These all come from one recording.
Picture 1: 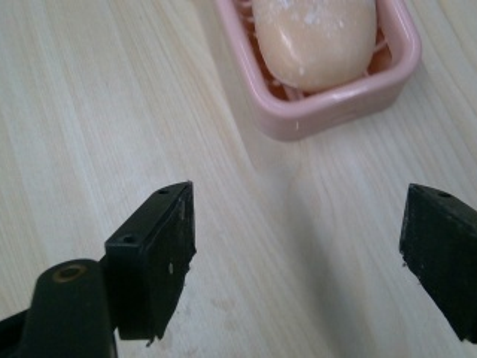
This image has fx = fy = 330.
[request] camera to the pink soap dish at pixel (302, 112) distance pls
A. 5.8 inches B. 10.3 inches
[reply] A
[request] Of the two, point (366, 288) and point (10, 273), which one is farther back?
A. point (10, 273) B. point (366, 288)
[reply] A
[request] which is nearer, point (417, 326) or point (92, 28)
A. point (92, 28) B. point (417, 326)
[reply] B
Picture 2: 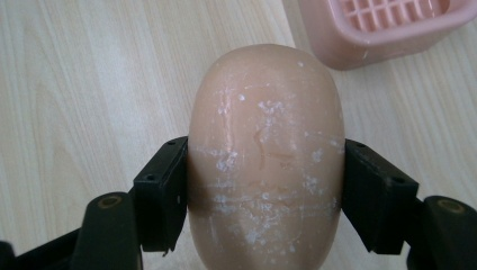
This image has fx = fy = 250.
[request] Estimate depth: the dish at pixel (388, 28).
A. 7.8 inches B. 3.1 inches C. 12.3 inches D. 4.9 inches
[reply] D
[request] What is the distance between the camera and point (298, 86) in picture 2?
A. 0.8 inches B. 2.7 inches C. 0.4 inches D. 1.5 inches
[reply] B
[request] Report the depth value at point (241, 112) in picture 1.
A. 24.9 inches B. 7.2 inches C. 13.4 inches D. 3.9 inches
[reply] B
